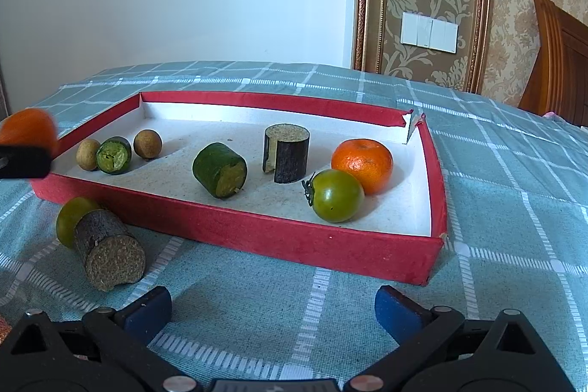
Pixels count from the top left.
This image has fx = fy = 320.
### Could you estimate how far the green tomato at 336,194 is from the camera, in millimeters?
186 mm

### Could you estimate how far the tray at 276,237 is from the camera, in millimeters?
162 mm

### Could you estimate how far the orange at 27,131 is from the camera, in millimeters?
134 mm

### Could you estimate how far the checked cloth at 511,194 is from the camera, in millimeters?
234 mm

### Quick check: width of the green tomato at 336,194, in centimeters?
3.2 cm

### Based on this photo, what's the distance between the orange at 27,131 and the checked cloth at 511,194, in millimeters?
370 mm

